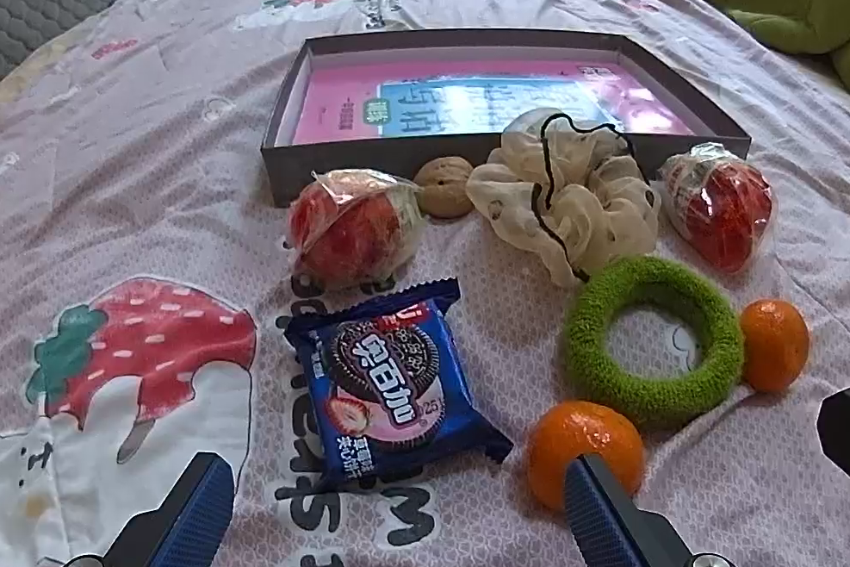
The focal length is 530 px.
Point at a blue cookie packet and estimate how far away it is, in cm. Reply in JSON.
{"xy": [385, 380], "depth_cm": 18.4}
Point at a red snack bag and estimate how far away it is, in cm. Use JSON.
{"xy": [720, 204], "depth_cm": 22.1}
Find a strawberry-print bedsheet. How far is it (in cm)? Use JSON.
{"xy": [69, 317], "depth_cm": 23.0}
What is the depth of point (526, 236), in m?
0.199
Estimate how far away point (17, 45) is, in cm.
66.7
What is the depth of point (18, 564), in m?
0.151
